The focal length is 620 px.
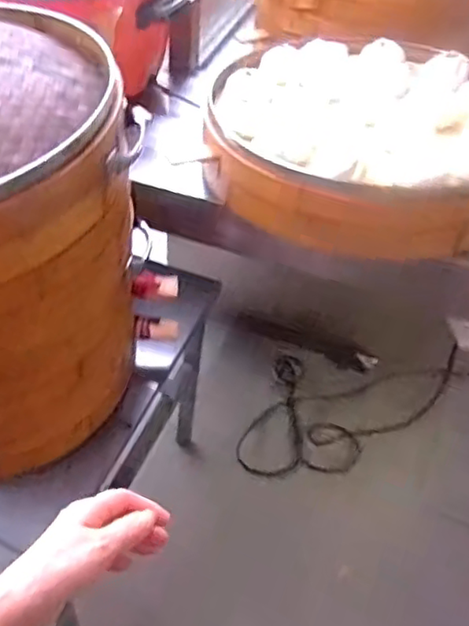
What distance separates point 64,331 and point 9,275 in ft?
0.435

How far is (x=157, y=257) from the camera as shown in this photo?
1.641 meters

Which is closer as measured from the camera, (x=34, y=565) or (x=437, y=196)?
(x=34, y=565)

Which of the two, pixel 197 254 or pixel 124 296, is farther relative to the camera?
pixel 197 254

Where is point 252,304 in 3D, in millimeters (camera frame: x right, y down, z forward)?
(41, -24, 1790)

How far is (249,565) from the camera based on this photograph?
1.502 m

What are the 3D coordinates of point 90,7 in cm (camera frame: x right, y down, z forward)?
(-25.1, -53.0, 105.1)

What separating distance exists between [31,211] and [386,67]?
2.501 feet

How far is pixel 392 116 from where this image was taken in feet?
3.301

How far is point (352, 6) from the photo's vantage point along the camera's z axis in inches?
47.16

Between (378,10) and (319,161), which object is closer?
(319,161)

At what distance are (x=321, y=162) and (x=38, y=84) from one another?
1.358 ft

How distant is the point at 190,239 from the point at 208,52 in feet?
1.585

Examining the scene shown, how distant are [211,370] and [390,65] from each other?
981mm

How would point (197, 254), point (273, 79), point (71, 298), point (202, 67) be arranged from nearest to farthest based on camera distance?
point (71, 298)
point (273, 79)
point (202, 67)
point (197, 254)

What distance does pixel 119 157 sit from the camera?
0.687 meters

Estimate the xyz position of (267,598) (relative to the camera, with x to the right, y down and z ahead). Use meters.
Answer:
(0.071, 0.664, 1.458)

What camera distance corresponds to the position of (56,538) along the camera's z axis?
42.4 cm

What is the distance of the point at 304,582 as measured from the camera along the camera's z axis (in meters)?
1.446

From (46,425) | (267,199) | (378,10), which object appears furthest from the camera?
(378,10)

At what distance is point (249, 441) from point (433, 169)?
3.021ft

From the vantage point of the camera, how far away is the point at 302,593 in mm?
1435

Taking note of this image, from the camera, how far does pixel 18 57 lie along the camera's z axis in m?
0.699
